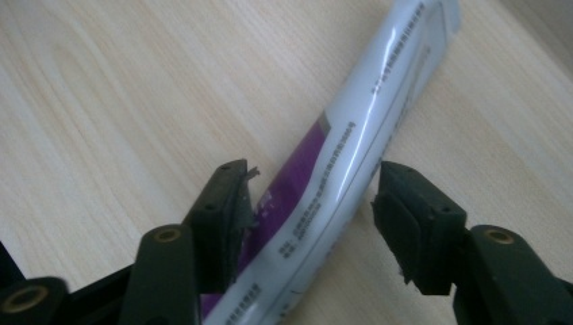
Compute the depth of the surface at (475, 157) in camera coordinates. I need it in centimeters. 12.2 centimeters
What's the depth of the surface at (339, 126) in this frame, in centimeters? 9.7 centimeters
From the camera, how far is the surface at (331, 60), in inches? 5.0 inches
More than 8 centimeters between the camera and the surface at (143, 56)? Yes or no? Yes
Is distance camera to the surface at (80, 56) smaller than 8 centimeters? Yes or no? No
